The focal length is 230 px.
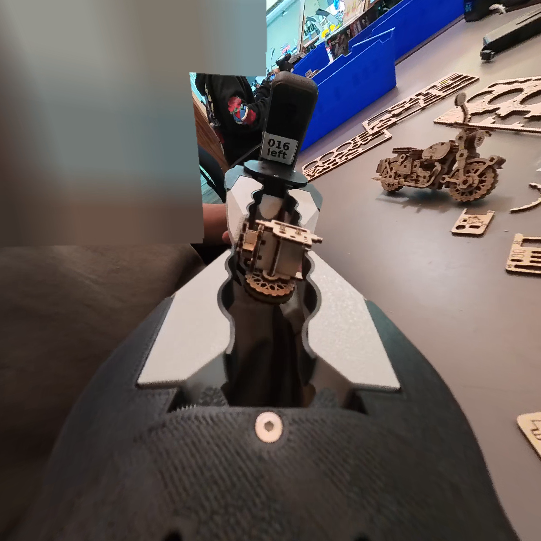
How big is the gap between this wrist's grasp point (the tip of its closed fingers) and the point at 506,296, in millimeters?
164

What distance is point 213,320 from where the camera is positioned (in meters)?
0.082

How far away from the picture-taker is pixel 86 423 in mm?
54

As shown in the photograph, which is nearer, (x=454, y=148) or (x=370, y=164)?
(x=454, y=148)

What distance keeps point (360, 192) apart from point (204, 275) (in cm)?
30.3

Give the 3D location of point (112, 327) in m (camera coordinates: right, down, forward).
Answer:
(-0.111, 0.040, 0.159)

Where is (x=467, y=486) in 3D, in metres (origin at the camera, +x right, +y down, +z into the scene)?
(0.039, 0.043, 0.045)

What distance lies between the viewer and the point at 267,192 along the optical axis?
0.799 feet

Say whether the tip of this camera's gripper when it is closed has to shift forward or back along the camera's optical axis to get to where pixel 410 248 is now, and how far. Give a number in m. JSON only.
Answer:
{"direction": "forward", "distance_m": 0.069}

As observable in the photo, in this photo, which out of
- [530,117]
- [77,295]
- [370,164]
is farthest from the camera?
[370,164]

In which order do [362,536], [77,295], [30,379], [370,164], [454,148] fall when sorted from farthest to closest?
[370,164] → [454,148] → [77,295] → [30,379] → [362,536]

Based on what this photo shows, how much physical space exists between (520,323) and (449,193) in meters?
0.156

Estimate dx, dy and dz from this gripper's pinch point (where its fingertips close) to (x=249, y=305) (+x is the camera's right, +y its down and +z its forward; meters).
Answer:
(-0.024, 0.054, 0.106)

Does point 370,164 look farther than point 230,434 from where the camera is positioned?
Yes

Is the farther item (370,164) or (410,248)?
(370,164)

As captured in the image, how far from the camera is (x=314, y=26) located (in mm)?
4281

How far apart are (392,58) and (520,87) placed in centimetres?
32.4

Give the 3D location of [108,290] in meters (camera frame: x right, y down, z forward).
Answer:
(-0.124, 0.016, 0.173)

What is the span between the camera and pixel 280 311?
261 millimetres

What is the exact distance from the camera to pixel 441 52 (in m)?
0.531

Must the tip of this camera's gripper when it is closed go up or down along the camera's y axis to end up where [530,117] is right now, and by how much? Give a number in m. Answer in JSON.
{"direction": "up", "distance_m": 0.151}

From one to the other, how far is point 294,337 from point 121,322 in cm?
15.1

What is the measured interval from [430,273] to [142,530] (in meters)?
0.227

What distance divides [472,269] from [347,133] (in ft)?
1.491

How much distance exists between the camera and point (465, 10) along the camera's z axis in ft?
1.841

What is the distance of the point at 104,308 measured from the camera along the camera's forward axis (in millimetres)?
162

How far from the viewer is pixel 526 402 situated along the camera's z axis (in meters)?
0.120
